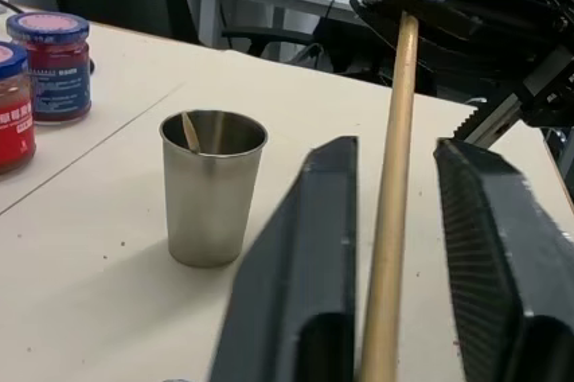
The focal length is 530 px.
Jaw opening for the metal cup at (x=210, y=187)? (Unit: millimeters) 52 millimeters.
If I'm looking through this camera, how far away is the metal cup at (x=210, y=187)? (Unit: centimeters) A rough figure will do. 31 centimeters.
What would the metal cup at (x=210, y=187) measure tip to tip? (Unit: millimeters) 101 millimeters.
